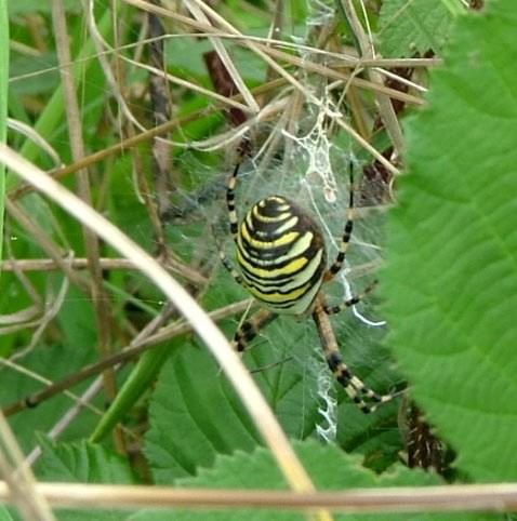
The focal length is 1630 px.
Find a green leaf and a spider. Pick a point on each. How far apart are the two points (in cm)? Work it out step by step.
Green leaf: at (286, 387), depth ≈ 19.0 cm
Spider: at (291, 276), depth ≈ 19.6 cm
Offset in the image plane ≈ 1.3 cm
Depth offset = 19.6 - 19.0 = 0.6 cm
Distance = sqrt(offset in the image plane^2 + depth offset^2) = sqrt(1.3^2 + 0.6^2) = 1.4 cm
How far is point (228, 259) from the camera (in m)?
0.21
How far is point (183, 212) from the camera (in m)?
0.21
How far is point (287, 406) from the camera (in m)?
0.19
